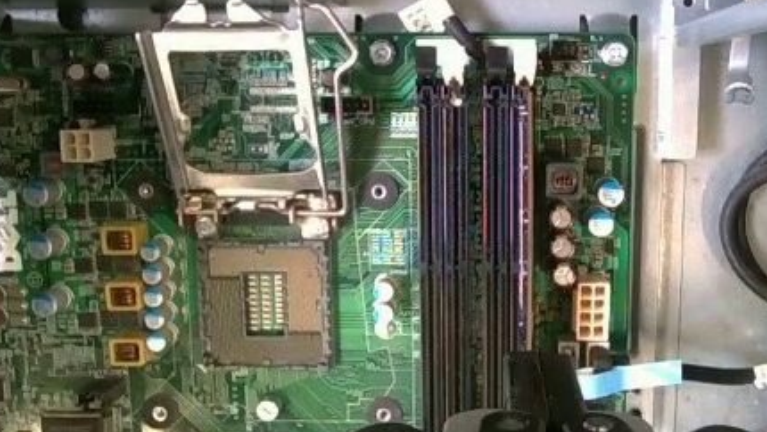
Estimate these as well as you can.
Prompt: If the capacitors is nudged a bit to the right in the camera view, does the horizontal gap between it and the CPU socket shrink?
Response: no

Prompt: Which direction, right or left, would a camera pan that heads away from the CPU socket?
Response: right

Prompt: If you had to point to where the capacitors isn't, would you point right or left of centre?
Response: left

